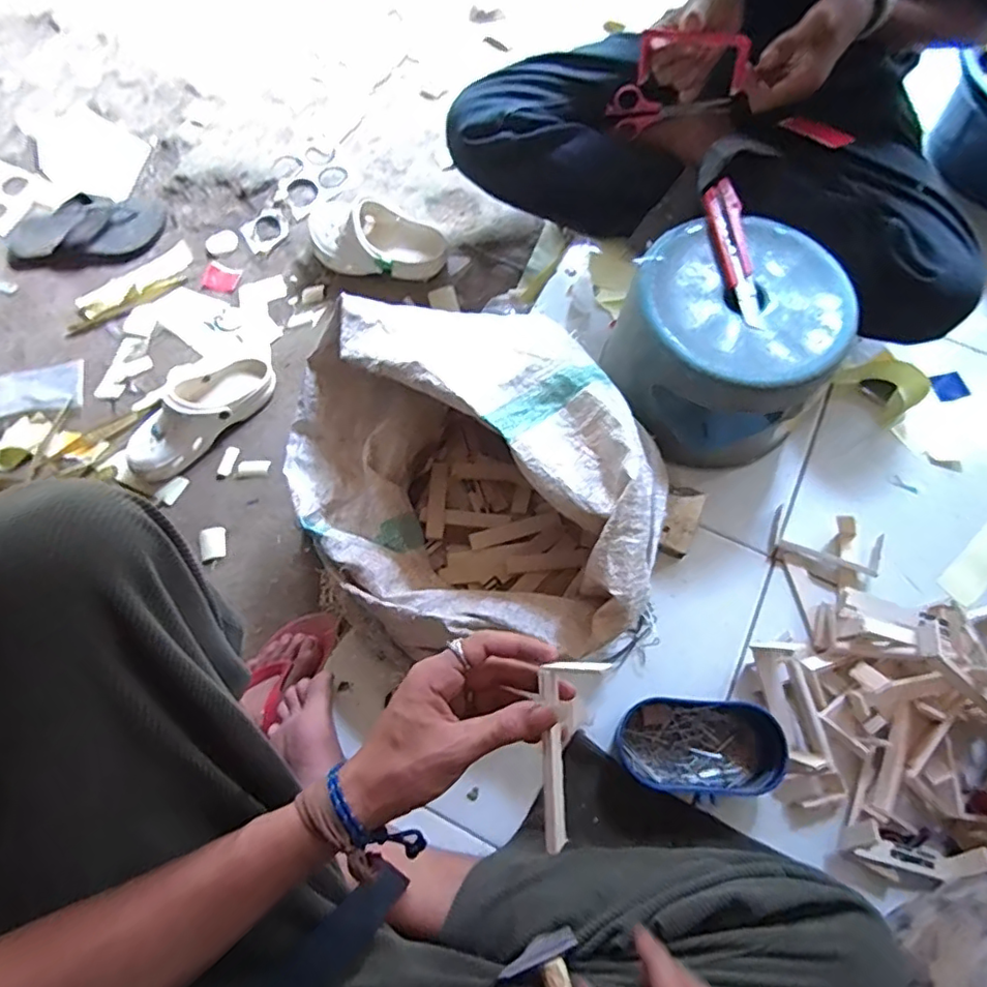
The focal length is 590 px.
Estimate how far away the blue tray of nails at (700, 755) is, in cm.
58.7
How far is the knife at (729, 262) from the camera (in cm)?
63.2
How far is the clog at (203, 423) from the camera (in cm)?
88.8
